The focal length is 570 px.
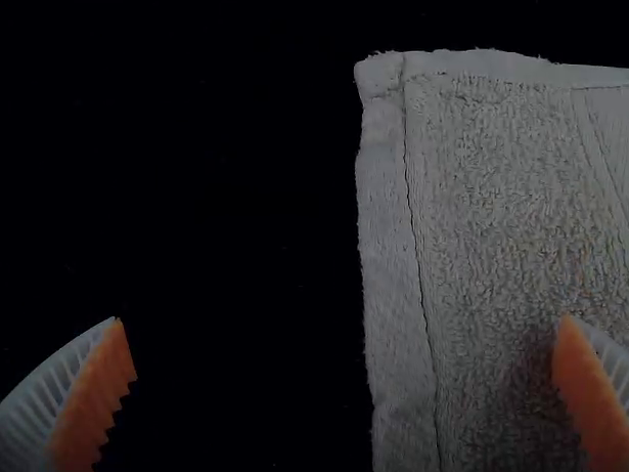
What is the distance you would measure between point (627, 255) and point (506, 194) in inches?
1.36

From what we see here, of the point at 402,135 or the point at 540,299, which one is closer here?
the point at 540,299

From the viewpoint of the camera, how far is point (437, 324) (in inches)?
4.62

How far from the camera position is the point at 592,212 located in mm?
123

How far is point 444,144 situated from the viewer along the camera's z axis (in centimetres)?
13.5

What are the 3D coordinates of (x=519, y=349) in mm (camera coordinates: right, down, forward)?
(44, 25, 113)

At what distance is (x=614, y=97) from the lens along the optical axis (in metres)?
0.137

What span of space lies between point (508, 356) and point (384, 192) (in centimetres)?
4.8

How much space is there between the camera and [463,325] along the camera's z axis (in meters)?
0.117

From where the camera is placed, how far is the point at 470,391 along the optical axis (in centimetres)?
11.0

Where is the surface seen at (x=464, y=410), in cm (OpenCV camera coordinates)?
(3.1, 3.6, 10.9)

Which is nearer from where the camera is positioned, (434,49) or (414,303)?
(414,303)

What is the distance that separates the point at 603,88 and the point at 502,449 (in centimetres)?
10.4

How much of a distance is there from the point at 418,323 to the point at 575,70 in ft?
0.292

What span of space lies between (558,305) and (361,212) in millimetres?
51

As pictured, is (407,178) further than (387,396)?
Yes

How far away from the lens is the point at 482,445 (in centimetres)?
10.5

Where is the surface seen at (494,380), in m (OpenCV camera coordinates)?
(0.038, 0.030, 0.111)

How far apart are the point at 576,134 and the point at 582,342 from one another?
5.9 cm

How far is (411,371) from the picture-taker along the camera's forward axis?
4.47 inches

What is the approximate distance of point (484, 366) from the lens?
4.42 inches
